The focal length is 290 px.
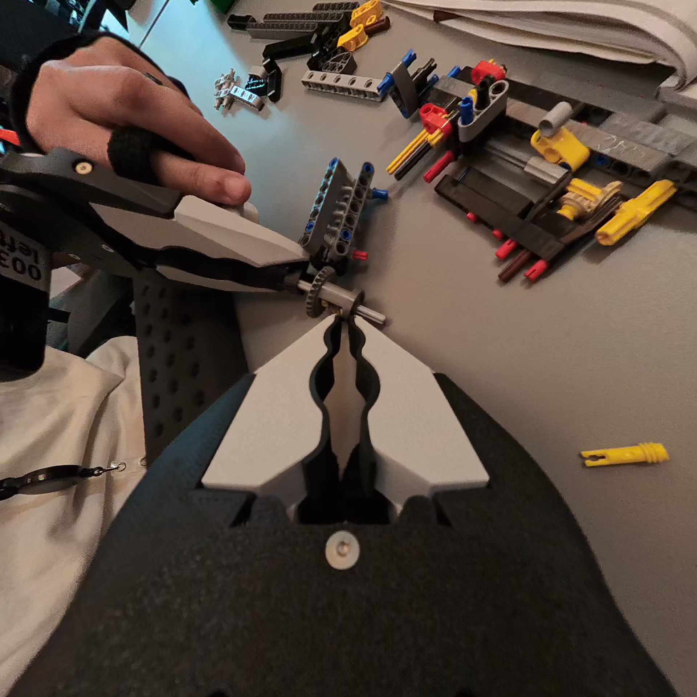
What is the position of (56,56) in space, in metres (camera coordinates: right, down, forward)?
(-0.145, -0.146, 0.146)

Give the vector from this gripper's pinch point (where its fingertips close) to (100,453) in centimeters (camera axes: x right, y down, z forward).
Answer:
(-21.2, 10.5, 9.8)

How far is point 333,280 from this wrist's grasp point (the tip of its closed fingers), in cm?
2.4

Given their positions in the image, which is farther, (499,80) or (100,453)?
(100,453)

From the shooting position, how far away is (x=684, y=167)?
9.5cm

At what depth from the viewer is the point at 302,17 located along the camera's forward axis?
0.793 ft

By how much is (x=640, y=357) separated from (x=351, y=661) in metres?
0.124

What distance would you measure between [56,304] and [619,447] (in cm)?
69.3

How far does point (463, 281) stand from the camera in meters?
0.138

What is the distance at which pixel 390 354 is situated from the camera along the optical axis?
0.104 m

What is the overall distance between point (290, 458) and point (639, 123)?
167 mm

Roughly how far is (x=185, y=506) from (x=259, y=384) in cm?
3.8

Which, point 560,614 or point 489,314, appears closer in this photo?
point 560,614

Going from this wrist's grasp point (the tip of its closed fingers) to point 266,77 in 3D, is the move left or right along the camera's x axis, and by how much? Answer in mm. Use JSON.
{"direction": "left", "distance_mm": 73}

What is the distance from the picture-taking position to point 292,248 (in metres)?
0.152

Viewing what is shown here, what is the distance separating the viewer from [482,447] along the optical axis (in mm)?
72

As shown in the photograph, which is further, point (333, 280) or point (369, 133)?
point (369, 133)

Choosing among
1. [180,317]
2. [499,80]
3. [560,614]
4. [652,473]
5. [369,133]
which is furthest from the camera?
[180,317]

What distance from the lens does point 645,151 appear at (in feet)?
0.344

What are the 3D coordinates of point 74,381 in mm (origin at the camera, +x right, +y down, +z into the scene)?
(-268, 33, 287)

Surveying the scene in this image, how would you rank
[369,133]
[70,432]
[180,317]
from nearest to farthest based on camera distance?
[369,133], [180,317], [70,432]

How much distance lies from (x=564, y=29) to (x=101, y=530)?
0.402m

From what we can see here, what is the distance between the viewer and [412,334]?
14.5cm

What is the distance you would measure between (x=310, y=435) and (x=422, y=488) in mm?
29

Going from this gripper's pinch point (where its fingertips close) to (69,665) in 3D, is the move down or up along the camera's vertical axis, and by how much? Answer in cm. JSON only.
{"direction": "down", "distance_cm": 5.9}

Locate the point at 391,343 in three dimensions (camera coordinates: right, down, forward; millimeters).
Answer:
(16, -2, 110)

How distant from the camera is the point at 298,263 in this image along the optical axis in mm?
161
